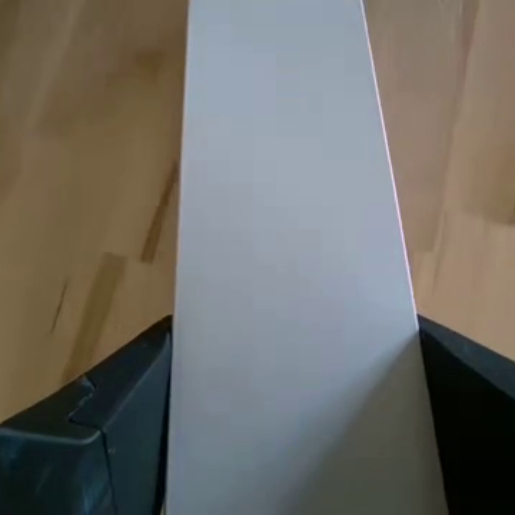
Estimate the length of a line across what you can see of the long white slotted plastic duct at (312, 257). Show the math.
Actual size: about 4.7 cm
Endpoints: (179, 257), (405, 257)
Size in the image = 405 - 179 = 226 px
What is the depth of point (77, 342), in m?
0.180
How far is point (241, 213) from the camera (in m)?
0.100
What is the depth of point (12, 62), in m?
0.200
